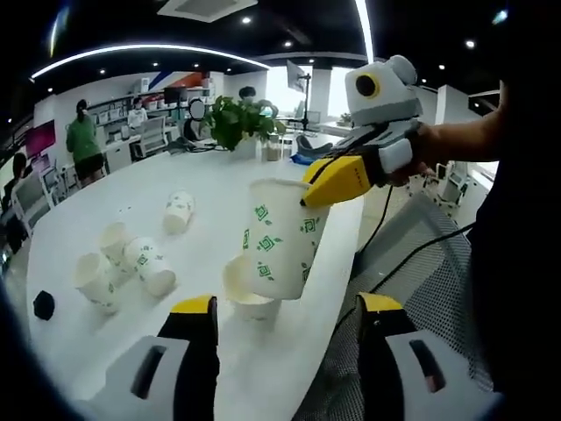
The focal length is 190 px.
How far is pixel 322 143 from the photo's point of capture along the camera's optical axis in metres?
1.34

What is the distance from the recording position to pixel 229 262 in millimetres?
191

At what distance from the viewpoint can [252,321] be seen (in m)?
0.21

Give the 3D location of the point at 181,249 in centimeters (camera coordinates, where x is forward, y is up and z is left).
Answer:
(31.5, -7.6, 19.9)

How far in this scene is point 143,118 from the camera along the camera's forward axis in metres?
2.72

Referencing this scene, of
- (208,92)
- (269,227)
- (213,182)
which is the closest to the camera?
(269,227)

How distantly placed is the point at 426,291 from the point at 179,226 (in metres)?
0.44

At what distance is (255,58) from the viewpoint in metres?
4.24

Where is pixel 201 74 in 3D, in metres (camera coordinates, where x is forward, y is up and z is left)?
(4.499, 4.570, 2.801)

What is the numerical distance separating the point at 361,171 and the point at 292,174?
0.59 m

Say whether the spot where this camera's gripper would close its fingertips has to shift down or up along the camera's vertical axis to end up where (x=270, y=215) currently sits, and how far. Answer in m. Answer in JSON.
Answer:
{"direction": "up", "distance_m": 0.047}

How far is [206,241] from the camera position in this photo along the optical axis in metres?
0.34

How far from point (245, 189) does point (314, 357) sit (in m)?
0.48

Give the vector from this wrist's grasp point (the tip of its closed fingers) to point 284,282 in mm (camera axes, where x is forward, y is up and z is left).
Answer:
(5, -3, -2)

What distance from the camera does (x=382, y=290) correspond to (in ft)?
0.73

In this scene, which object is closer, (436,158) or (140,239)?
(436,158)

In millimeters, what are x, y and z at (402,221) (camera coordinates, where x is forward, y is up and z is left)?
(268, -19, -200)

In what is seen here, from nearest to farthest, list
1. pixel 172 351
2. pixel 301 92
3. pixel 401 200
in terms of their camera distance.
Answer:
pixel 172 351, pixel 301 92, pixel 401 200

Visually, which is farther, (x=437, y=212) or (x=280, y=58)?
(x=280, y=58)

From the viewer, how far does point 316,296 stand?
0.843ft

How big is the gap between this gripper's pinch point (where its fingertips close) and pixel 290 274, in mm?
9

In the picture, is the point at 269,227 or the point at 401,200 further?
the point at 401,200

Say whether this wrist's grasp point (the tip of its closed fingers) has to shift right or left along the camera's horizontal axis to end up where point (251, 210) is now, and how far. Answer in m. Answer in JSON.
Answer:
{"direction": "left", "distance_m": 0.023}

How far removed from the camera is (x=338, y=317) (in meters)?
0.23

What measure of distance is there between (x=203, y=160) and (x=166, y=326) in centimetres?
88.5

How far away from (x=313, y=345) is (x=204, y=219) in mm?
345

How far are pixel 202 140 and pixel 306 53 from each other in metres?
4.75
